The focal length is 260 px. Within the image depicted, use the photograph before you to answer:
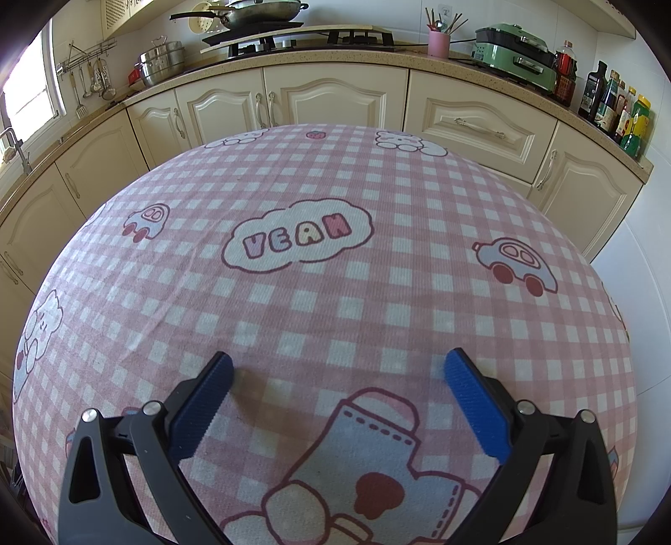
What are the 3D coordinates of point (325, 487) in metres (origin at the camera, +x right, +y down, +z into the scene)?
(-0.005, 0.084, 0.080)

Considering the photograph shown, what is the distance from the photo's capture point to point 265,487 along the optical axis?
0.079 m

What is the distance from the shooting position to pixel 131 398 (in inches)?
3.76

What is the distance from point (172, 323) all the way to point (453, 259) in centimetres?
17.1

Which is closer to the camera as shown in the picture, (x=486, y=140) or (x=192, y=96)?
(x=486, y=140)

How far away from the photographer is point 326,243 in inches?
6.18

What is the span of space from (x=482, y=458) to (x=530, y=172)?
758 mm

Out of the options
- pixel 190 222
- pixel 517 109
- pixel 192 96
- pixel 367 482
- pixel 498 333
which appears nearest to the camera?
pixel 367 482

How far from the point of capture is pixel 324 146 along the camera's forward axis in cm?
23.6

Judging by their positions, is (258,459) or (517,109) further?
(517,109)

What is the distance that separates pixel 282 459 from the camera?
87mm

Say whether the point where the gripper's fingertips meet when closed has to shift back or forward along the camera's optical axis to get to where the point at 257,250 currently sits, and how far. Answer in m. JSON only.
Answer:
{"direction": "forward", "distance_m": 0.026}

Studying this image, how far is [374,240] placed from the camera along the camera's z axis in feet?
0.518

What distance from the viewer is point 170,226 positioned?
17.4 cm

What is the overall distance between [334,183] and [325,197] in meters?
0.020

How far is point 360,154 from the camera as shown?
0.225 m

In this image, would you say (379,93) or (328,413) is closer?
(328,413)

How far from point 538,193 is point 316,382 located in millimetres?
813

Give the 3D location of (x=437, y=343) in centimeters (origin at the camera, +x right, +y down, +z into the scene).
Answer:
(4.9, 3.1, 11.7)

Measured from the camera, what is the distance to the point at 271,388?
0.349 ft

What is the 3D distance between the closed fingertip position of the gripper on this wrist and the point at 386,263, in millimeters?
56

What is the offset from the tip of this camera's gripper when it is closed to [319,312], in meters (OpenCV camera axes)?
(-0.010, -0.020, 0.000)

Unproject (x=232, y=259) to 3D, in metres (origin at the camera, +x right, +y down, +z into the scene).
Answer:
(-0.066, -0.013, 0.151)

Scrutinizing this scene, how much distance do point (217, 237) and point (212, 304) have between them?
5.5 cm

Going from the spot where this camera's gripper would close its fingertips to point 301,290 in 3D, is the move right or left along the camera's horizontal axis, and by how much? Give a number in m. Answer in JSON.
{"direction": "left", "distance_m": 0.021}

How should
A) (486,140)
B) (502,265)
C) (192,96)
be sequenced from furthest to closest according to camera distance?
(192,96) > (486,140) > (502,265)

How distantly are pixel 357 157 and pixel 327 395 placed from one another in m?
0.202
